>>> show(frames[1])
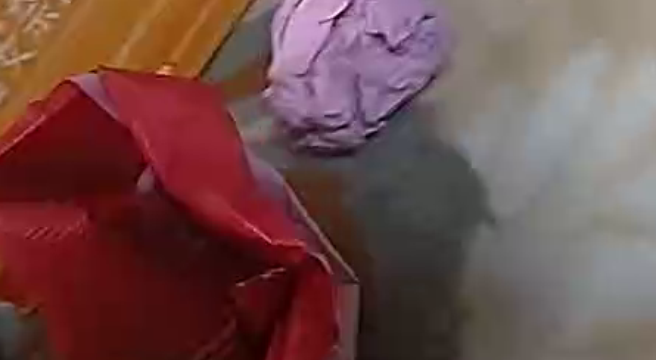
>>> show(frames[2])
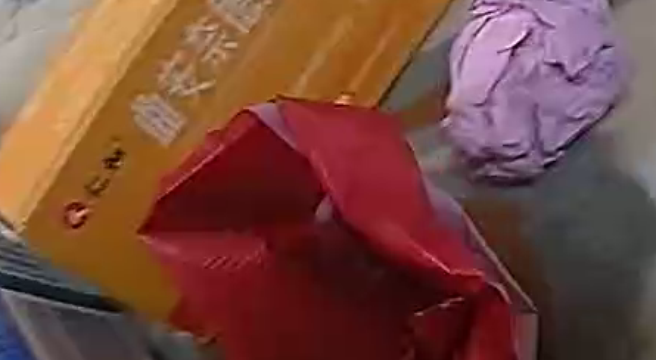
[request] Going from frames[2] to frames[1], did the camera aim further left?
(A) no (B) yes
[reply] (A) no
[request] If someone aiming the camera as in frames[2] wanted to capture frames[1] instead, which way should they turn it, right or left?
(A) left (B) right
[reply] (B) right
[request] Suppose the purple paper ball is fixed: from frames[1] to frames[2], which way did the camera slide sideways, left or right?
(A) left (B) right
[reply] (A) left
